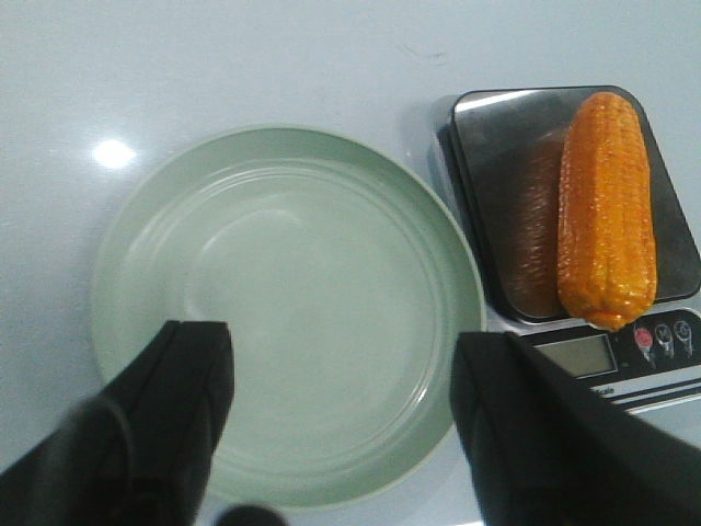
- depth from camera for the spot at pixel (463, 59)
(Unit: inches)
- 14.9 inches
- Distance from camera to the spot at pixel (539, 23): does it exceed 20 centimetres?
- Yes
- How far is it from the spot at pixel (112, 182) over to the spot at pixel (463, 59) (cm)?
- 24.5 centimetres
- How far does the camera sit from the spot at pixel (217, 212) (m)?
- 0.291 metres
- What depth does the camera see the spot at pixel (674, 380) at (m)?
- 0.311 metres
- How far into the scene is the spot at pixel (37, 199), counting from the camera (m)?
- 0.280 metres
